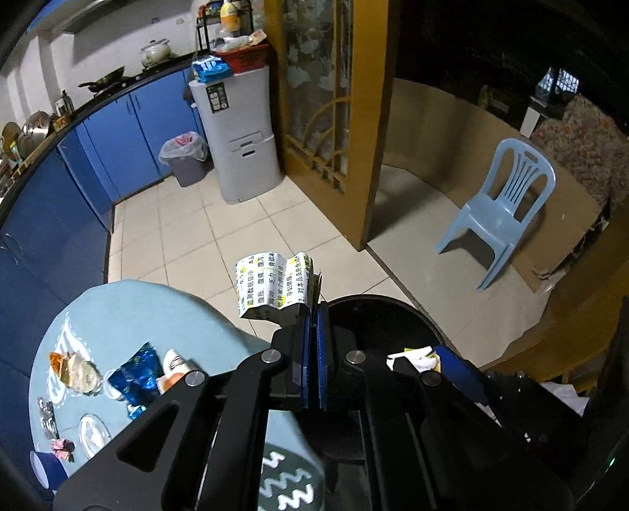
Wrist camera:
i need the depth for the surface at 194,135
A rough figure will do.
Approx. 132 cm.
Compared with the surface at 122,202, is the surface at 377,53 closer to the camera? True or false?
True.
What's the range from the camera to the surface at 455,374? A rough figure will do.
Approx. 12 cm.
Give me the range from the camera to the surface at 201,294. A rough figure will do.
Approx. 95 cm.
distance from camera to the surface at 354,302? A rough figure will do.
Approx. 30 cm.
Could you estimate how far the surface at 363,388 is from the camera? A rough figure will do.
Approx. 7 cm.
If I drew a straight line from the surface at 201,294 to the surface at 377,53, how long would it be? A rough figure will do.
Approx. 107 cm.
